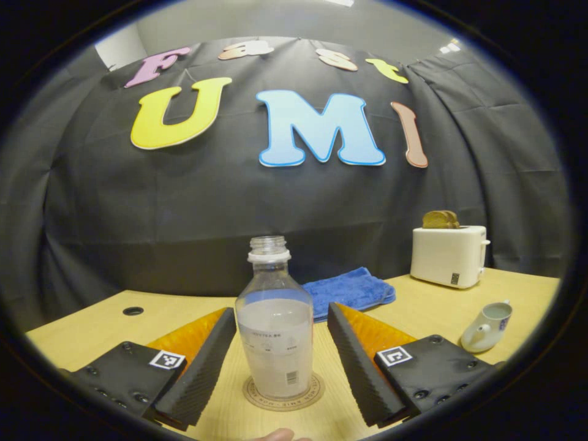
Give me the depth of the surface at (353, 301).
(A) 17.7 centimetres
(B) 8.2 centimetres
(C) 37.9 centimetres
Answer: (C) 37.9 centimetres
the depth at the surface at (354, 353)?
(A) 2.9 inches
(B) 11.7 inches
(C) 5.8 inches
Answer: (A) 2.9 inches
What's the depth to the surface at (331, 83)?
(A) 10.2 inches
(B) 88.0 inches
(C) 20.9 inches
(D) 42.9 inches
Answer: (C) 20.9 inches
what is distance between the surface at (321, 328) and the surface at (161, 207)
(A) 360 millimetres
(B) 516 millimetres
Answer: (B) 516 millimetres
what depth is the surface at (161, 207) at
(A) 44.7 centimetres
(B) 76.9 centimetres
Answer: (A) 44.7 centimetres
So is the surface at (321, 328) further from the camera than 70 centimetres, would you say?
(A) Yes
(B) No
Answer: (B) No
